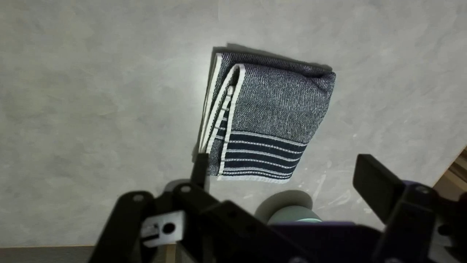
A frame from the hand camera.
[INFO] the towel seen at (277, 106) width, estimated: 21 centimetres
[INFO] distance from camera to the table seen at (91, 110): 44 centimetres
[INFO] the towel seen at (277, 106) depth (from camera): 46 centimetres
